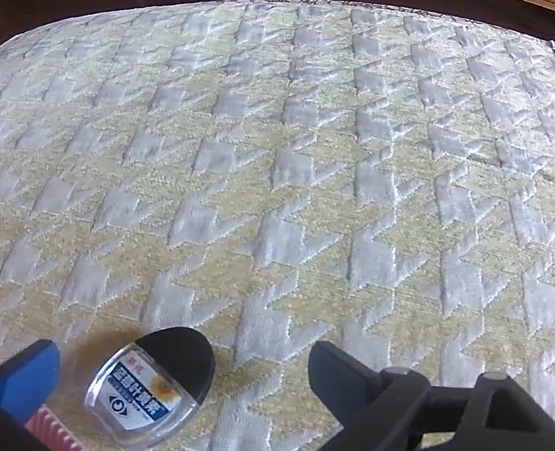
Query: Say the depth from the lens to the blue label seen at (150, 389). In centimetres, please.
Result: 15.1
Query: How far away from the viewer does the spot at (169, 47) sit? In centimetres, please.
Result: 30.6
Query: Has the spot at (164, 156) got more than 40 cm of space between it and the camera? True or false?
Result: False.
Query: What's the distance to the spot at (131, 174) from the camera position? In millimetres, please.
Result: 237
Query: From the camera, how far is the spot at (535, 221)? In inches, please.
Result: 8.3
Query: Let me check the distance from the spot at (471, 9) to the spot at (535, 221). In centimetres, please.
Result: 133.1
